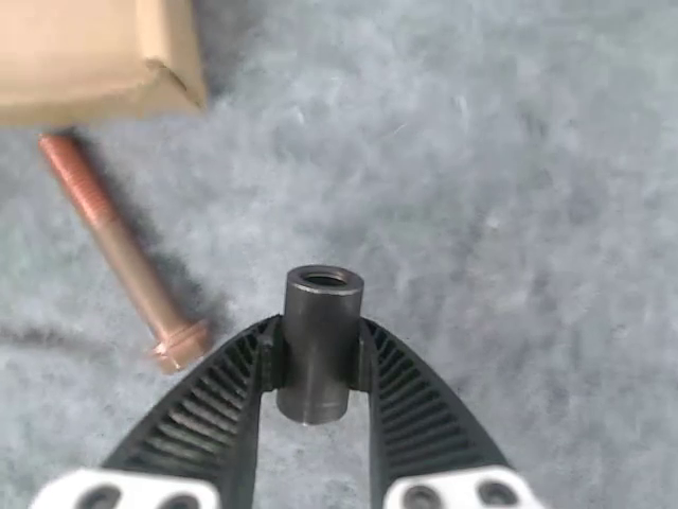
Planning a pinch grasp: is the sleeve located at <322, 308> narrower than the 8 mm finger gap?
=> no
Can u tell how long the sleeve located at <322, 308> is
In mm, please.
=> 41
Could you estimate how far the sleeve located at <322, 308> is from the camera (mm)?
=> 115
